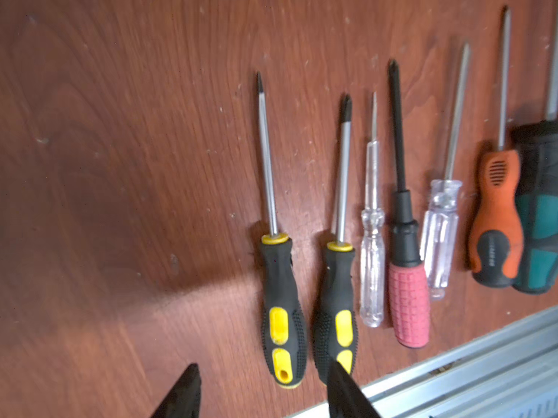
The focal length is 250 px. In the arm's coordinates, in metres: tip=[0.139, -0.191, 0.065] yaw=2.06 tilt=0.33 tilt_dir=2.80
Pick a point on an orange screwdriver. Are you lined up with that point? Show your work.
Orange screwdriver: pixel (495, 243)
Going straight down, the gripper lands at: (243, 292)
Offset right in the image ≈ 0.160 m
Offset up in the image ≈ 0.021 m
Image right, in the arm's axes = (cos(yaw), sin(yaw)) = (cos(2.06), sin(2.06)) = (-0.470, 0.883)
Image up, in the arm's axes = (-sin(yaw), cos(yaw)) = (-0.883, -0.470)
Move = offset right * image right + offset up * image up = 0.160 * (-0.470, 0.883) + 0.021 * (-0.883, -0.470) = (-0.094, 0.131) m
Target = tip + move = (0.139, -0.191) + (-0.094, 0.131) = (0.045, -0.060) m
Length of the move = sqrt((-0.094)^2 + 0.131^2) = 0.161 m
Lined up (within 0.02 m)? 0.161 >= 0.02, so no
